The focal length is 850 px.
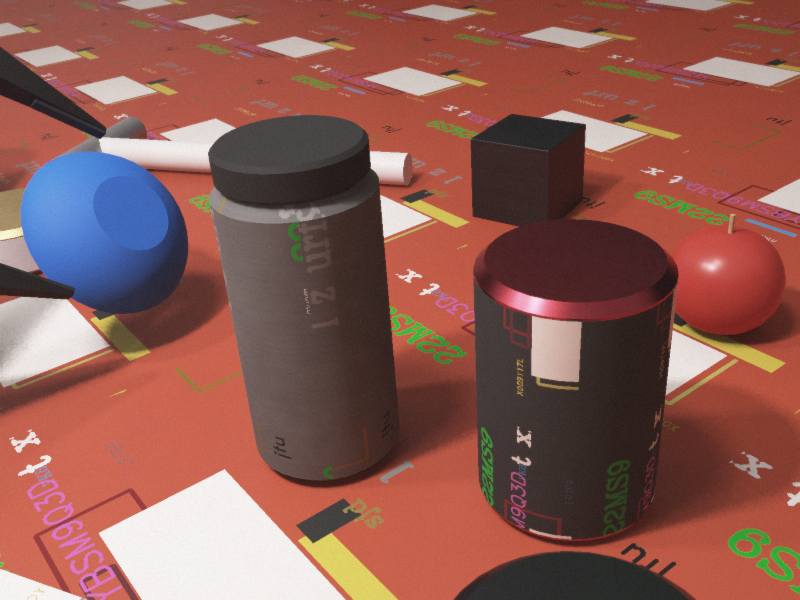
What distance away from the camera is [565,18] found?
1.129 metres

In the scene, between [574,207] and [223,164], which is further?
[574,207]

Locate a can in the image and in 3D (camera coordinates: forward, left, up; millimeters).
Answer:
[572,374], at (295, -60, -26)

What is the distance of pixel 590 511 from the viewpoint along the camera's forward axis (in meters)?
0.327

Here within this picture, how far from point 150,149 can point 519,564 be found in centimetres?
63.0

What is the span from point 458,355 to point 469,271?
0.095 m

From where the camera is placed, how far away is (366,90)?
35.49 inches

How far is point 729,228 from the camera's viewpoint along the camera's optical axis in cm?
43.9

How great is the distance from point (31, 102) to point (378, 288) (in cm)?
23.7

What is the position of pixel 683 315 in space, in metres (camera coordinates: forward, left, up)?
(0.451, -0.150, -0.008)

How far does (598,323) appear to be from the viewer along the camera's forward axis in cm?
28.4

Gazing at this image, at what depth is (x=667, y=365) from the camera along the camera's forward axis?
0.317m

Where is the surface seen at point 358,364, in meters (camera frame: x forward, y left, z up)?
(0.350, 0.017, -0.026)

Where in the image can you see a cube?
(527,170)

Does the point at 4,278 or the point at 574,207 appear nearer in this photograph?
the point at 4,278

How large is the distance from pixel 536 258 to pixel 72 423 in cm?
25.6

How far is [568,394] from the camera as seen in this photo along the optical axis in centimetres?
30.0

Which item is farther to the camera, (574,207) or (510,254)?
(574,207)

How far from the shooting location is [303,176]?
1.002 ft
